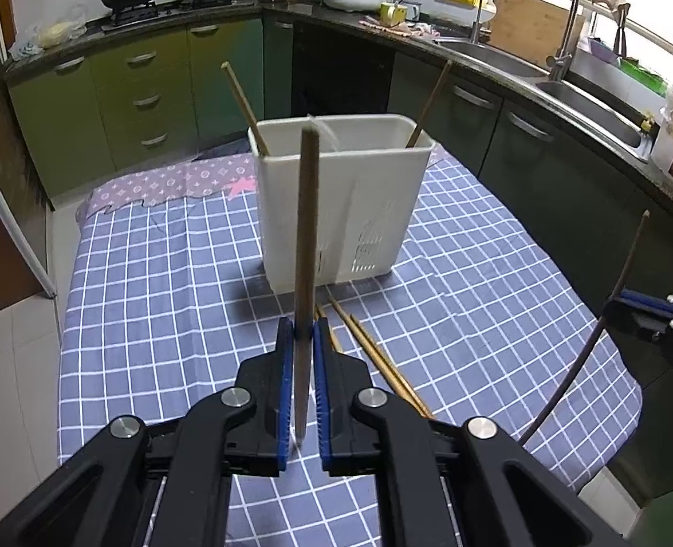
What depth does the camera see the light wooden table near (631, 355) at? I can't find the light wooden table in this picture.
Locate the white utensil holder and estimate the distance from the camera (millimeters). (350, 206), 284 mm
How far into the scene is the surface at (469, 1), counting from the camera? 1078 mm
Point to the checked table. (166, 303)
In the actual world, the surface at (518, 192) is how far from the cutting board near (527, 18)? 782 mm
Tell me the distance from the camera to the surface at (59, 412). 229 mm
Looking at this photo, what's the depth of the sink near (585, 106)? 778 mm
